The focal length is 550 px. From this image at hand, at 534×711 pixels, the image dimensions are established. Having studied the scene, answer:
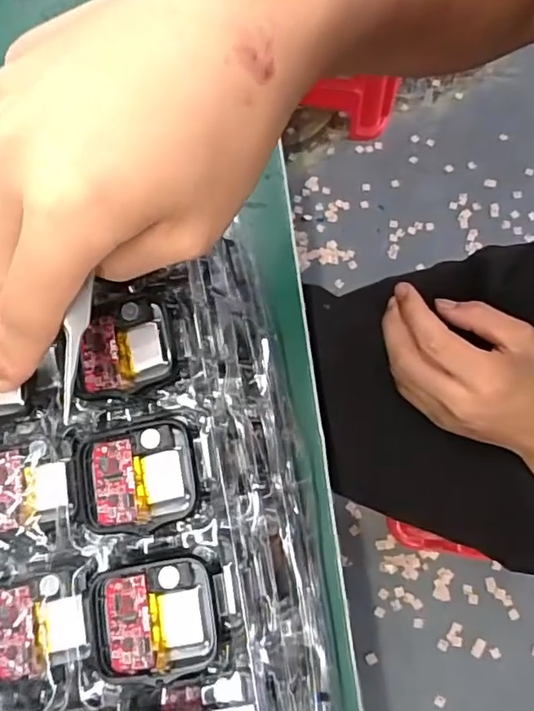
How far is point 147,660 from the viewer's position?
188 mm

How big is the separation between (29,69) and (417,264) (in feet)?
3.239

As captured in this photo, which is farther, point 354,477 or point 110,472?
point 354,477

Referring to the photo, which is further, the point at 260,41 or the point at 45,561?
the point at 45,561

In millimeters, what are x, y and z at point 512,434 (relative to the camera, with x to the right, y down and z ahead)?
(158, 51, 354)

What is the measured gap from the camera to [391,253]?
109.0 cm

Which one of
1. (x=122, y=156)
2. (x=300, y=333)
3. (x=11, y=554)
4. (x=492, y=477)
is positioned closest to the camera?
(x=122, y=156)

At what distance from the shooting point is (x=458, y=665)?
0.885m

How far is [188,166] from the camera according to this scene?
6.31 inches

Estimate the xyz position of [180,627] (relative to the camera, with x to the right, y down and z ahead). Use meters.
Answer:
(-0.030, 0.095, 0.192)

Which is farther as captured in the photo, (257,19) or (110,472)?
(110,472)

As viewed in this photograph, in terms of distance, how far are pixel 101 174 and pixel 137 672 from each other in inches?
6.35

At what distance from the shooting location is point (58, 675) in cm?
19.3

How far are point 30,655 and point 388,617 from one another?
2.745 ft

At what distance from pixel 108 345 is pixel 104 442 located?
3.8 cm

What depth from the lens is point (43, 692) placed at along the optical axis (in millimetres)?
192

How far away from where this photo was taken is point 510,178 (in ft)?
3.739

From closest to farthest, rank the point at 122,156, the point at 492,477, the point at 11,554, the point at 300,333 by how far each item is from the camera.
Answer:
the point at 122,156, the point at 11,554, the point at 300,333, the point at 492,477

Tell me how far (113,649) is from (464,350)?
0.796 feet

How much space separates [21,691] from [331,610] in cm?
14.2

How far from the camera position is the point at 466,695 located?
0.871 metres

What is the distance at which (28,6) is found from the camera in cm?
36.2

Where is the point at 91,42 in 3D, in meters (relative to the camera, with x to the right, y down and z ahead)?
(-0.053, -0.095, 0.166)
